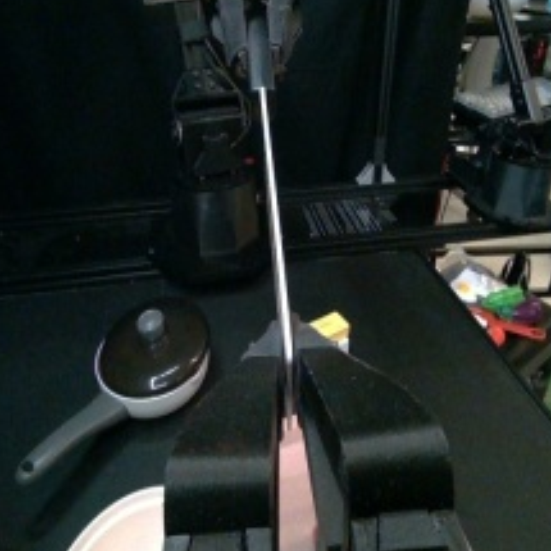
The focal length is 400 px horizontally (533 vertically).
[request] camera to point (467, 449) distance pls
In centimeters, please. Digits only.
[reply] 38.6
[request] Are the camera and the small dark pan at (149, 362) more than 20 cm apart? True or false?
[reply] True
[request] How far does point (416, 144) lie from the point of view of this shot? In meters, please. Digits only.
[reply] 0.825
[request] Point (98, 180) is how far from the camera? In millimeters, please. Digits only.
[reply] 753
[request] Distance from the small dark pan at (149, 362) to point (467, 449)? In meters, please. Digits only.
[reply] 0.319
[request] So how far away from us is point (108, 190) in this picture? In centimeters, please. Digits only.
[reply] 76.5
